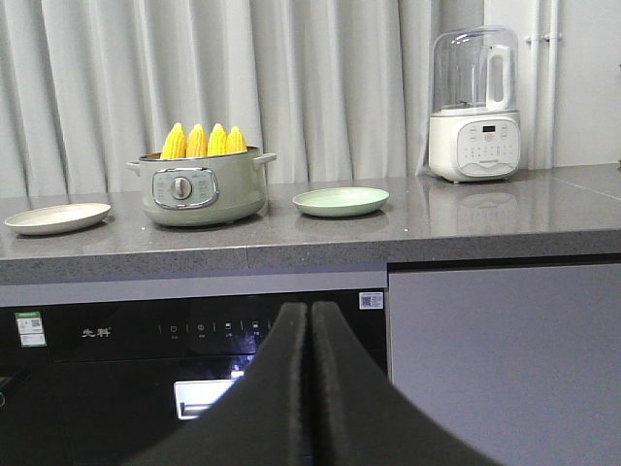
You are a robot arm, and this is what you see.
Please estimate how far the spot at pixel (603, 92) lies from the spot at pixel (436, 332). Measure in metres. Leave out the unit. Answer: 0.916
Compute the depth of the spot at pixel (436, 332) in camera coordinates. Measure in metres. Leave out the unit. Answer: 0.803
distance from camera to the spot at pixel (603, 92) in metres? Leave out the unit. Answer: 1.297
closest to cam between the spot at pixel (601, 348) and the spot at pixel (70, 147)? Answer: spot at pixel (601, 348)
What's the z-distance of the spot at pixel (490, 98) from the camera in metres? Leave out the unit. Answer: 1.171
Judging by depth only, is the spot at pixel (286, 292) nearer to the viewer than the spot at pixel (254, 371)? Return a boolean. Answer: false
